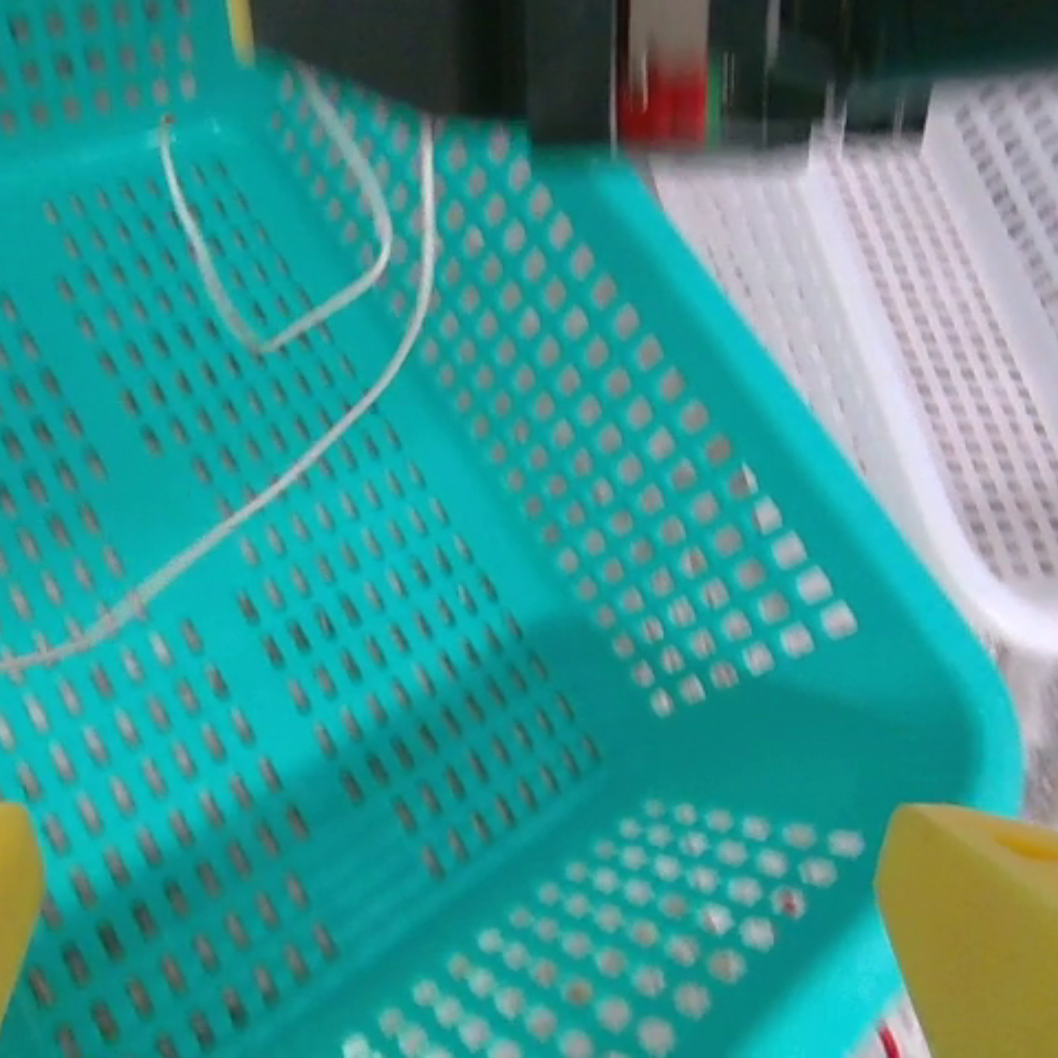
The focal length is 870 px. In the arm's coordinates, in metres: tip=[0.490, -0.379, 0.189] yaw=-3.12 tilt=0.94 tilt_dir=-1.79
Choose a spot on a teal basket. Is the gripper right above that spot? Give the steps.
Teal basket: pixel (519, 748)
Spot straight below the gripper: (278, 913)
Error right in the image ≈ 0.070 m
Error up in the image ≈ 0.047 m
Image right, in the arm's axes = (cos(yaw), sin(yaw)) = (cos(-3.12), sin(-3.12)) = (-1.000, -0.022)
Image up, in the arm's axes = (-sin(yaw), cos(yaw)) = (0.022, -1.000)
Move = error right · image right + error up · image up = 0.070 · (-1.000, -0.022) + 0.047 · (0.022, -1.000) = (-0.069, -0.049) m
Goal = tip + move = (0.490, -0.379) + (-0.069, -0.049) = (0.421, -0.428) m
Length of the move = √((-0.069)² + (-0.049)²) = 0.085 m
Lined up (within 0.02 m)? 0.085 ≥ 0.02, so no
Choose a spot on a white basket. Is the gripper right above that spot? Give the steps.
White basket: pixel (942, 292)
Spot straight below the gripper: (278, 913)
Error right in the image ≈ 0.294 m
Error up in the image ≈ 0.278 m
Image right, in the arm's axes = (cos(yaw), sin(yaw)) = (cos(-3.12), sin(-3.12)) = (-1.000, -0.022)
Image up, in the arm's axes = (-sin(yaw), cos(yaw)) = (0.022, -1.000)
Move = error right · image right + error up · image up = 0.294 · (-1.000, -0.022) + 0.278 · (0.022, -1.000) = (-0.288, -0.284) m
Goal = tip + move = (0.490, -0.379) + (-0.288, -0.284) = (0.202, -0.663) m
Length of the move = √((-0.288)² + (-0.284)²) = 0.404 m
Lined up (within 0.02 m)? 0.404 ≥ 0.02, so no
